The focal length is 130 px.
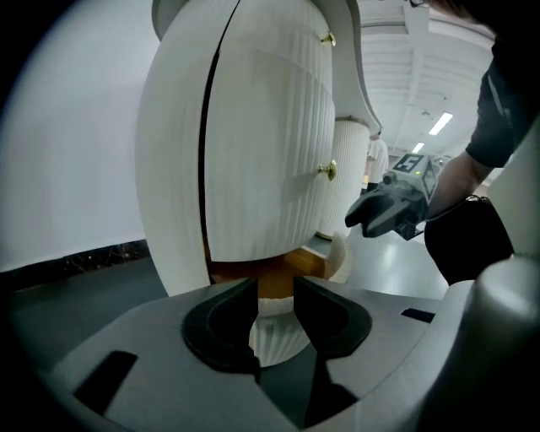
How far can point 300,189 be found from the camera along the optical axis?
5.64 inches

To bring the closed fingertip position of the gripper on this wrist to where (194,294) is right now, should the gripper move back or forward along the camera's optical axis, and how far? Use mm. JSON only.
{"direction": "back", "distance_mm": 45}

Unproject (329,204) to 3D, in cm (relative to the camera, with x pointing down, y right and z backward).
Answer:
(-6.3, 34.0, -72.4)

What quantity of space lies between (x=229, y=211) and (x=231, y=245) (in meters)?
0.037

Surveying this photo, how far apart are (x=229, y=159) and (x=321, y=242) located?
74.7cm

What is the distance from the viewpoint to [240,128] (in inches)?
3.77

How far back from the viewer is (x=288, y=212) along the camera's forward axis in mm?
144

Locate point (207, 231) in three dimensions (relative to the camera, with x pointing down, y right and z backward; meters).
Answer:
(0.016, -0.064, -0.118)

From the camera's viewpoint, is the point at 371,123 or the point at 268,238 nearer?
the point at 268,238

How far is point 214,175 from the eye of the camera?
0.103 metres

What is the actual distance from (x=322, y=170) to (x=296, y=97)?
0.294 ft

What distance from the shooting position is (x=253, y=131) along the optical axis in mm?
100

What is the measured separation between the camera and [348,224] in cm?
21.1

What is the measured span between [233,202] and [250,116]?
7.9 centimetres

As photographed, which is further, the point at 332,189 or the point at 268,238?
the point at 332,189

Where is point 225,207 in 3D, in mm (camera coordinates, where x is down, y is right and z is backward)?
(-8, -44, -114)

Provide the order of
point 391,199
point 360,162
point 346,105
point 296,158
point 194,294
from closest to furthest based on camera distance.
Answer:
point 194,294, point 296,158, point 391,199, point 346,105, point 360,162

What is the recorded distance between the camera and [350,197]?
668mm

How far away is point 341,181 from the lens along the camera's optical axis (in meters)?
0.659

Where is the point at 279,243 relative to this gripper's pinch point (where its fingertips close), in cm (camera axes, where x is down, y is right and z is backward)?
(-1.9, 0.1, -4.3)

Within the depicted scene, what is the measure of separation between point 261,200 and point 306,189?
60mm

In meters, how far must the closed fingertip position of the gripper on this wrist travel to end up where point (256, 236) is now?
0.046

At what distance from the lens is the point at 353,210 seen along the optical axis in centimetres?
22.0

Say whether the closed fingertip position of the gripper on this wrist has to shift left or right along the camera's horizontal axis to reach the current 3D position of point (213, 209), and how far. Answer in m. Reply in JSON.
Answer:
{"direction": "left", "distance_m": 0.064}

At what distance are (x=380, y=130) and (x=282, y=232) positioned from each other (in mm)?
929

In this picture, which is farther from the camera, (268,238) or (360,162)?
(360,162)

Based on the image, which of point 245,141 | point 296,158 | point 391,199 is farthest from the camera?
point 391,199
